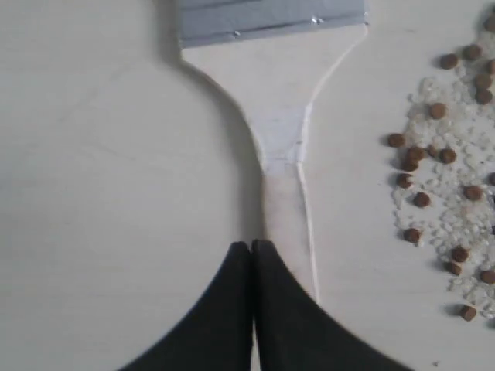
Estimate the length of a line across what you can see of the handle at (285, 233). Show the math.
True span: about 2.3 cm
Edges: (267, 237), (310, 230)
Apparent span = sqrt((310 - 267)^2 + (237 - 230)^2) = 44 px
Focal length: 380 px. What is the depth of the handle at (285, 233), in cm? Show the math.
Distance = focal length * true span / apparent span = 380 * 2.3 / 44 = 19.9 cm
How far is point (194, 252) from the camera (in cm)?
21.5
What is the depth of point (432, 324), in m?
0.207
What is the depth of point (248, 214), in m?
0.210
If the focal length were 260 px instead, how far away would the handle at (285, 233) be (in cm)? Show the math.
Distance = focal length * true span / apparent span = 260 * 2.3 / 44 = 13.6 cm
